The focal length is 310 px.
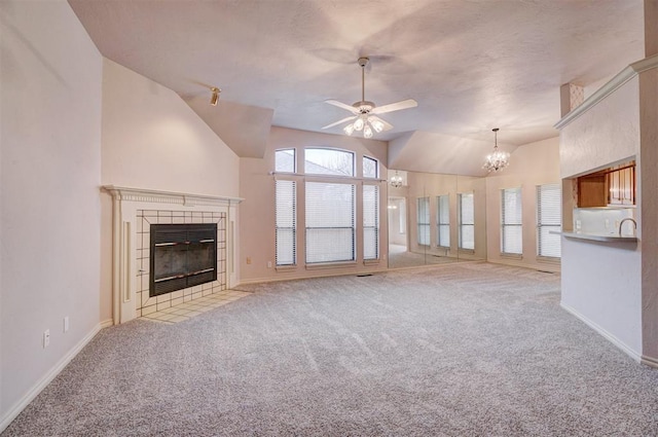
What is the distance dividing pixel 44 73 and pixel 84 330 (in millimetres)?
2216

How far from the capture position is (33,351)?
211cm

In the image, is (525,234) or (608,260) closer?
(608,260)

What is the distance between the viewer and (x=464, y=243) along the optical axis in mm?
8312

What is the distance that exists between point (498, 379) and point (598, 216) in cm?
457

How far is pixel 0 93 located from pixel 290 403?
8.21 ft

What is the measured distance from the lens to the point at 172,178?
4207mm

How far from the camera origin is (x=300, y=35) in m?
2.99

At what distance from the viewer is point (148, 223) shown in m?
3.90

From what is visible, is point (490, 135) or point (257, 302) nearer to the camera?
point (257, 302)

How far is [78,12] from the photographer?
8.73ft

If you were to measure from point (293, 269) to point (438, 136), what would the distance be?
13.6ft

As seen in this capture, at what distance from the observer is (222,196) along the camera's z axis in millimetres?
5090

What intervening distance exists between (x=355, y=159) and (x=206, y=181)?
3193mm

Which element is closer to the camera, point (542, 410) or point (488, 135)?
point (542, 410)

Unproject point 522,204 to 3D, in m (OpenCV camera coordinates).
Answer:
(4.60, -0.34, 7.45)

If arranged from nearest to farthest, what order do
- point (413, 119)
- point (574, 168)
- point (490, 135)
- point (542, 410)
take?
point (542, 410)
point (574, 168)
point (413, 119)
point (490, 135)

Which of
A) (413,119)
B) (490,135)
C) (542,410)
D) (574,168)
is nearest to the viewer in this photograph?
(542,410)

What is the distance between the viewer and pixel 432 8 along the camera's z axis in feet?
8.52

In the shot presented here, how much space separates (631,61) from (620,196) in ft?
7.57

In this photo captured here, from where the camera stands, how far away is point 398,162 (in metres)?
7.14

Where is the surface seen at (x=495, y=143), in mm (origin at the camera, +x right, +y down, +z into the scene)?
(3779, -1708, 7141)

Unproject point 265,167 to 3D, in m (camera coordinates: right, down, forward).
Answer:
(-1.19, -0.97, 5.92)
